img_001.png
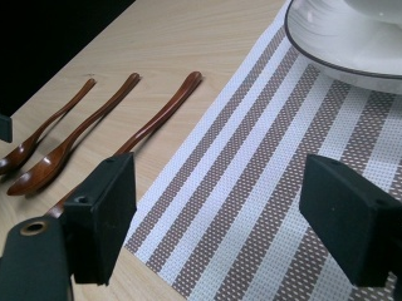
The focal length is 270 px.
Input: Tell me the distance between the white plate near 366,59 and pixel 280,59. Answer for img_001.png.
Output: Looks like 6.3cm.
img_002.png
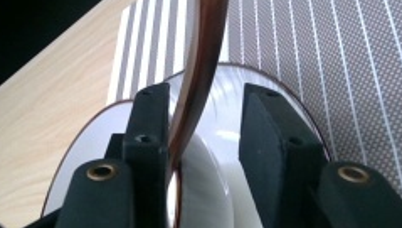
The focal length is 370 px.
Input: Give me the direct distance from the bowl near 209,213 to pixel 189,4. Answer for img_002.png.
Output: Roughly 21.5cm in a straight line.
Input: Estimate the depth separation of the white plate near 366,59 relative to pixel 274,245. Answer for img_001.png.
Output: Looks like 3.6cm.
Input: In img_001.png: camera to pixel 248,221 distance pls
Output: 13.5cm, roughly.
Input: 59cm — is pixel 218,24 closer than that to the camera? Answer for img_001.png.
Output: yep
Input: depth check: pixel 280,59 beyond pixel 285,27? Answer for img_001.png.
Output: yep
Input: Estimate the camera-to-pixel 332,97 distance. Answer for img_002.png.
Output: It's about 19.4cm away.
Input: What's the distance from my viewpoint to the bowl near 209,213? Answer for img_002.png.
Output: The depth is 14.9cm.
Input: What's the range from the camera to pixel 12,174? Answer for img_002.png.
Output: 46.2cm from the camera.
